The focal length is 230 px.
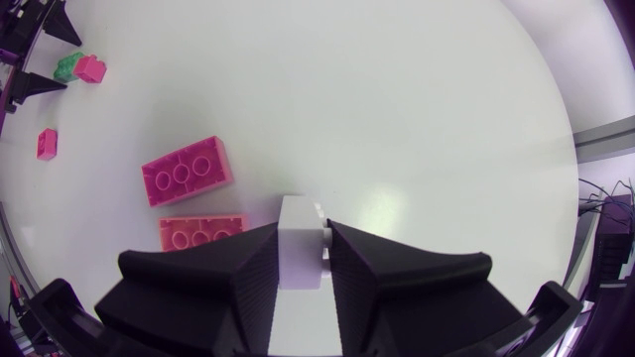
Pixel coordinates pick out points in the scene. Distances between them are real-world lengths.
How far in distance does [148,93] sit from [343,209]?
19.4 cm

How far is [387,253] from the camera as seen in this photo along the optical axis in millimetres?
65

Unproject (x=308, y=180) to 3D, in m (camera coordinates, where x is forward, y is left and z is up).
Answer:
(0.161, 0.001, -0.010)

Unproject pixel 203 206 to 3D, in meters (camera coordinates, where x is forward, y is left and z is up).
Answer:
(0.152, 0.077, -0.029)

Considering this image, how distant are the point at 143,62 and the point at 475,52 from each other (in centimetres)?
37.1

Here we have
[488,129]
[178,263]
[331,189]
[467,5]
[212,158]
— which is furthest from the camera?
[467,5]

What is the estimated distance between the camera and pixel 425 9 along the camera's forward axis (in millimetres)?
194

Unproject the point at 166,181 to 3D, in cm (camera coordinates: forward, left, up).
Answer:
(13.4, 9.9, -1.0)

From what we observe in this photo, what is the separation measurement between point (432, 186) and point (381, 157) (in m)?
0.05

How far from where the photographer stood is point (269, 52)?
0.557ft

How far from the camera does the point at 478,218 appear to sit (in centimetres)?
17.0

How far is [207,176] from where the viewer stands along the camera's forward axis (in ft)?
0.45

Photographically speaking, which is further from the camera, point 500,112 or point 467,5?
point 467,5

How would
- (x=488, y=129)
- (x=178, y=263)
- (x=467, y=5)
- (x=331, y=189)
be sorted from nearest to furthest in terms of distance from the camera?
(x=178, y=263) < (x=331, y=189) < (x=488, y=129) < (x=467, y=5)

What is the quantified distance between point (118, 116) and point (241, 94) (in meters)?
0.13

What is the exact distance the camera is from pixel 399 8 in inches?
7.47

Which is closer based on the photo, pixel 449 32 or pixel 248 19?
pixel 248 19

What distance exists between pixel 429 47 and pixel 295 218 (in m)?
0.21

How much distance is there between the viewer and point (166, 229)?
0.13m

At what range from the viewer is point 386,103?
173mm

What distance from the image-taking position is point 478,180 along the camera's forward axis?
6.85 inches

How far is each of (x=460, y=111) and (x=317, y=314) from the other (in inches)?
8.78
